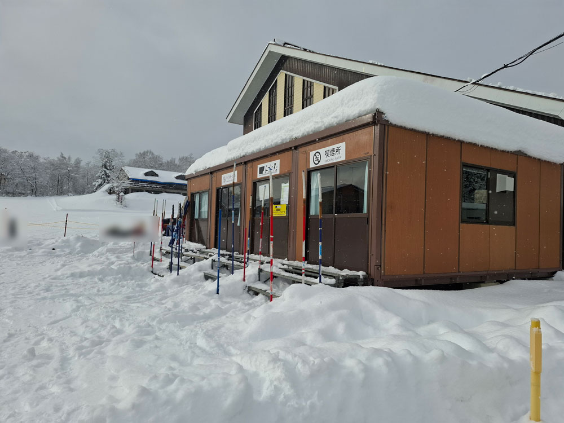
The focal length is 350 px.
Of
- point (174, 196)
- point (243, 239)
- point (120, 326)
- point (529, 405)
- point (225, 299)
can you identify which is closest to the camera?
point (529, 405)

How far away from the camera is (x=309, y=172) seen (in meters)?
7.72

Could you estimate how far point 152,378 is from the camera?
2.99 m

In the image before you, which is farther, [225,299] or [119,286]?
[119,286]

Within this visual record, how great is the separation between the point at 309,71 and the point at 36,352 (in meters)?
12.6

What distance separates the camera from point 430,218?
21.8 feet

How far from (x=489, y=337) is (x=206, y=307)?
4.14 m

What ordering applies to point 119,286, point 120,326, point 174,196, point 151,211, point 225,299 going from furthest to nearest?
point 174,196 → point 151,211 → point 119,286 → point 225,299 → point 120,326

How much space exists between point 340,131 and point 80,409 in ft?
19.1

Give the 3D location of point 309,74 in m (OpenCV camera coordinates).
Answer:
(1.07, -5.34, 13.58)

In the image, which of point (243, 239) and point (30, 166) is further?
point (30, 166)

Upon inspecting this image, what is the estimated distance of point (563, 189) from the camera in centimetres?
920

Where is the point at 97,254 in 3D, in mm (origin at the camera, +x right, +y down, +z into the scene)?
(-6512, 1521, 12258)

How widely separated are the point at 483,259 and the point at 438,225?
1.65 metres

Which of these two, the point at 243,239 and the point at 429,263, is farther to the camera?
the point at 243,239

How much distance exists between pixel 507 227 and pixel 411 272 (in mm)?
3303

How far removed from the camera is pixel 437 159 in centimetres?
676

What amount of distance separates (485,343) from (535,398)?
3.53 ft

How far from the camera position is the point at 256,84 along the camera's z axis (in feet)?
54.4

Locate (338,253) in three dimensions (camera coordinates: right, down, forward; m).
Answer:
(1.10, 0.83, 6.84)

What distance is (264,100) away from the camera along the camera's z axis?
16391mm

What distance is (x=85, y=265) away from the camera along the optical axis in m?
10.3

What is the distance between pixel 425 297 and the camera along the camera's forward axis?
5309 mm
